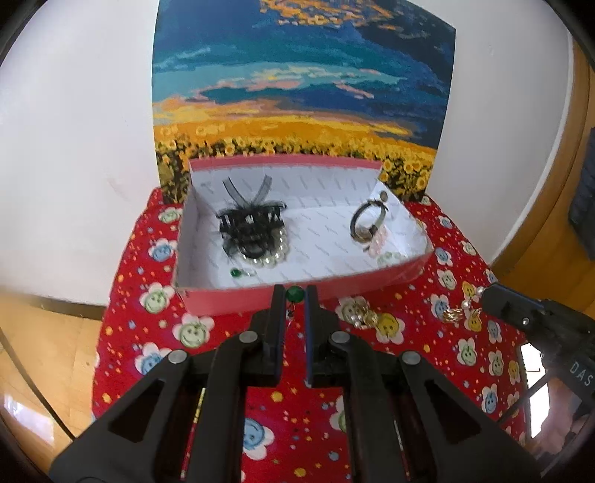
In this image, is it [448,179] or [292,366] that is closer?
[292,366]

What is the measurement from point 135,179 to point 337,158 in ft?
1.16

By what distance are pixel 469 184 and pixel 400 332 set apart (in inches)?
21.48

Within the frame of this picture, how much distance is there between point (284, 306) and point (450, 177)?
22.71 inches

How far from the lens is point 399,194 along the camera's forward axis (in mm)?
405

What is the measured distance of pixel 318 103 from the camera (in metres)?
0.28

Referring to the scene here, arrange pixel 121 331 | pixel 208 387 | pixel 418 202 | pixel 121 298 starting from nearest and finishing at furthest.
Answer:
1. pixel 208 387
2. pixel 121 331
3. pixel 121 298
4. pixel 418 202

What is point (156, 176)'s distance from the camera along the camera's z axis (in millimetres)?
345

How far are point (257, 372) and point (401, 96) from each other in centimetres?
40.1

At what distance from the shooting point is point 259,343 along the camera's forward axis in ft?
0.25

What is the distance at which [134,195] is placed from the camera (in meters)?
0.36

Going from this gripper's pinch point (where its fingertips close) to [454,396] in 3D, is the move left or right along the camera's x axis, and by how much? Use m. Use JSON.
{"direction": "right", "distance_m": 0.049}

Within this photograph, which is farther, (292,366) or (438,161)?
(438,161)

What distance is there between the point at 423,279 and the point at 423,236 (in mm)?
60

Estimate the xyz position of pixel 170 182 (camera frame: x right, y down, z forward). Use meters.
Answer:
(-0.190, -0.085, 0.309)

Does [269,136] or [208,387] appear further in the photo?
[269,136]

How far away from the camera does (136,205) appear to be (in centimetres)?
37.1

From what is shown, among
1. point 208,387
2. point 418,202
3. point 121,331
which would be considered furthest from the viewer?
point 418,202

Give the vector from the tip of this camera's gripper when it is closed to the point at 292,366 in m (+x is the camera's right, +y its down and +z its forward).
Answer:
(-0.001, 0.080, 0.048)

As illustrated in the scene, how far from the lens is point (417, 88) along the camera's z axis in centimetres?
28.1

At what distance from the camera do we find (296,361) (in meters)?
0.18

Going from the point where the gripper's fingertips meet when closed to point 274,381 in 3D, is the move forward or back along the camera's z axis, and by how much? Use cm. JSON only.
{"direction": "back", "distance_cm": 6.4}

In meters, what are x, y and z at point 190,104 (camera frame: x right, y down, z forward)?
(-0.140, -0.181, 0.250)

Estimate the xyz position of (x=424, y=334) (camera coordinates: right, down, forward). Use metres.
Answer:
(0.146, 0.109, 0.207)

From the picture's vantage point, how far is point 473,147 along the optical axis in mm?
418

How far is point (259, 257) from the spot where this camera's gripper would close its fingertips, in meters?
0.12

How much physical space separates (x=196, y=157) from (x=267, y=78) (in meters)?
0.15
